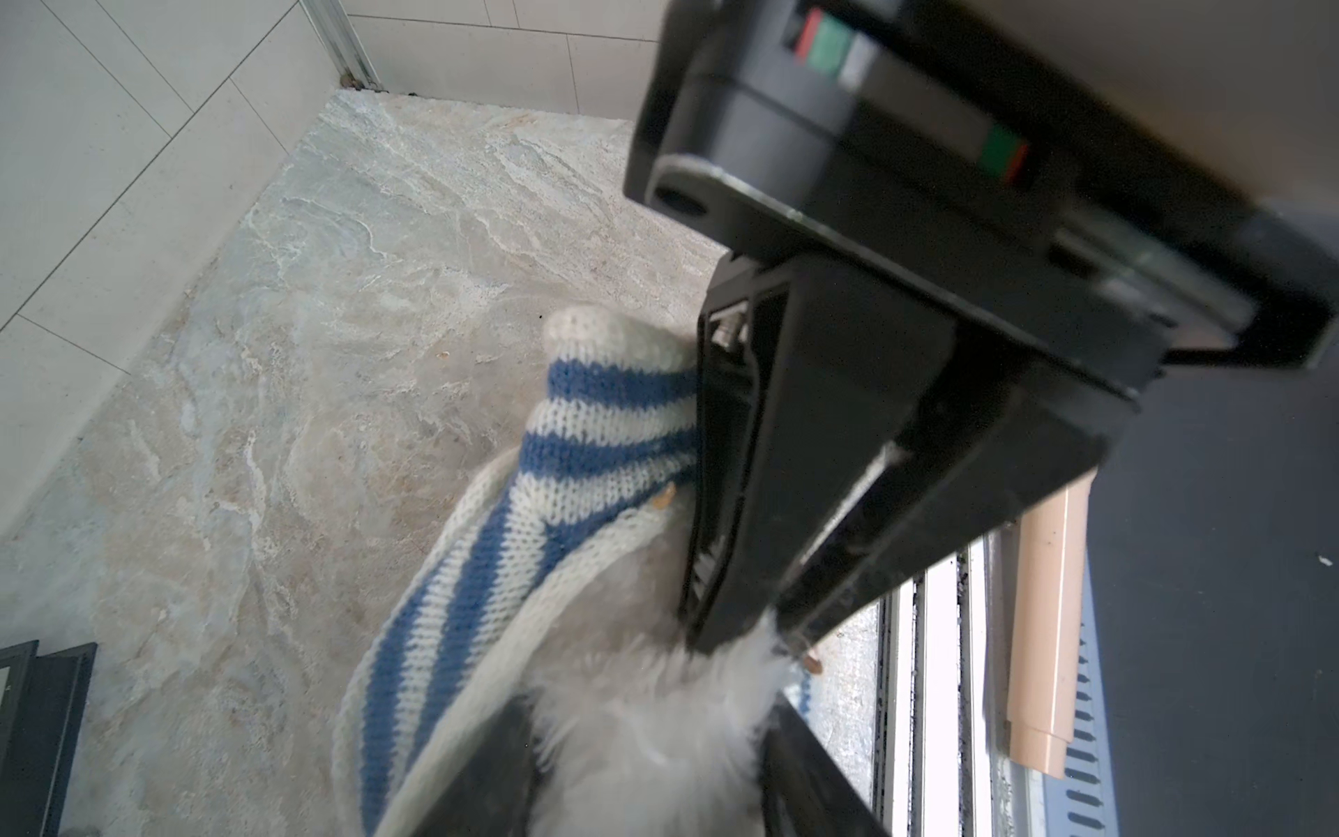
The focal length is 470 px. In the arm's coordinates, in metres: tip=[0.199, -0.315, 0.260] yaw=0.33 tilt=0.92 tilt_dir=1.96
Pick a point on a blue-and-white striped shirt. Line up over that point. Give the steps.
Blue-and-white striped shirt: at (464, 602)
Where the gripper would land: (670, 698)
Gap right in the picture ≈ -0.034 m
Gap up in the picture ≈ 0.019 m
Picture right, in the arm's axes = (cos(yaw), sin(yaw)) = (cos(0.33), sin(0.33)) = (0.946, 0.324)
Picture up, in the arm's axes = (-sin(yaw), cos(yaw)) = (-0.324, 0.946)
Move = gap right * picture right + gap up * picture up = -0.034 * (0.946, 0.324) + 0.019 * (-0.324, 0.946) = (-0.038, 0.007) m
Target = tip + move = (0.199, -0.315) + (-0.038, 0.007) = (0.161, -0.308) m
Length of the move = sqrt((-0.038)^2 + 0.007^2) = 0.039 m
Already lined up (within 0.02 m)? 0.039 >= 0.02, so no
